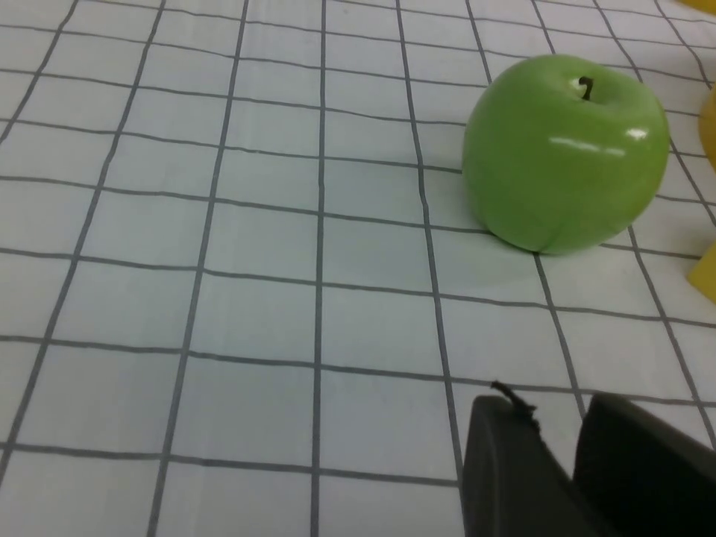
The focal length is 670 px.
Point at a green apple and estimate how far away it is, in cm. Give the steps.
Pixel: (564, 152)
Edges: (466, 125), (657, 188)
Size in the image = sqrt((657 - 466)^2 + (188 - 125)^2) = 201 px
Real size: about 7.7 cm
Depth = focal length * real size / size in the image = 670 * 7.7 / 201 = 25.7 cm
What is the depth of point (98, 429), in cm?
22.0
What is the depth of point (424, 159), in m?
0.33
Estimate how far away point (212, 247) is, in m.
0.28
